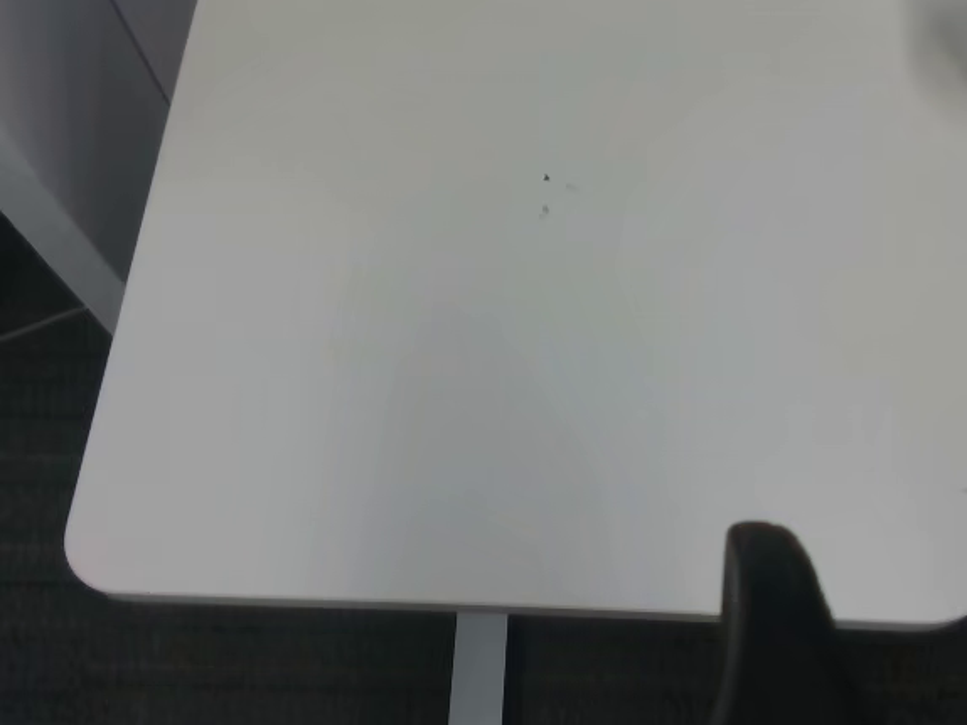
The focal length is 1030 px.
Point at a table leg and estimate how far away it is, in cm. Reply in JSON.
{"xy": [477, 693], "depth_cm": 128.7}
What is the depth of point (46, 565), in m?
1.389
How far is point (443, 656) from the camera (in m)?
1.319
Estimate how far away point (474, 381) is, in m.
0.518
